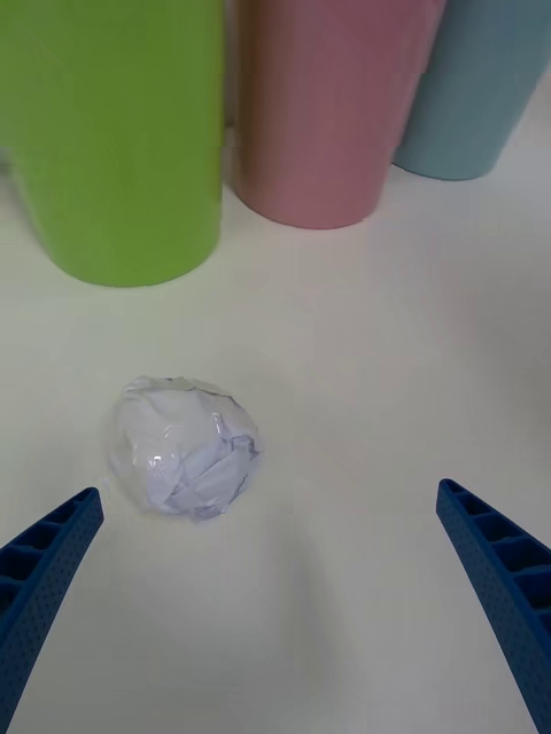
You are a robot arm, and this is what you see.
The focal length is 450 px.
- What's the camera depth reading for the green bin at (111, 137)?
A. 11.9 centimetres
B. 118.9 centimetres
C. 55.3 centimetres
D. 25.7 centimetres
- D.
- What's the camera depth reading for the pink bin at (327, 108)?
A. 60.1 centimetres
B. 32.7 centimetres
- B.
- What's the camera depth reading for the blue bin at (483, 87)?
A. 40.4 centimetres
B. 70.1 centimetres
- A.
